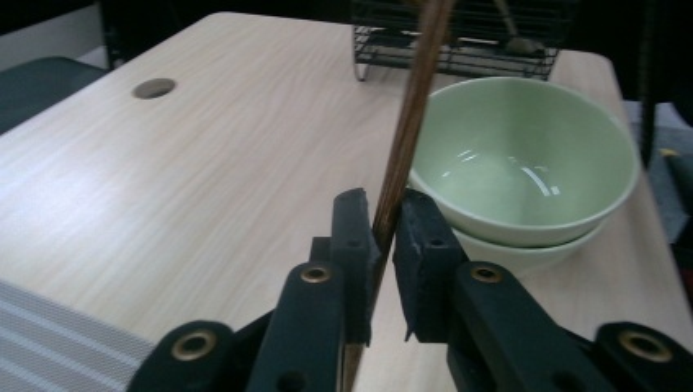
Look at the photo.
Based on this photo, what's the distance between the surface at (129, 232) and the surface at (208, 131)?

Approximately 13.2 cm.

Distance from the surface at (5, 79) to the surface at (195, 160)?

Approximately 99.4 cm.

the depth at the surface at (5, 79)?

Approximately 92.1 cm.

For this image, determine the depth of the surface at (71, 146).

Approximately 34.8 cm.

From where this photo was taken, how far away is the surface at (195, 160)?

Approximately 32.8 cm.

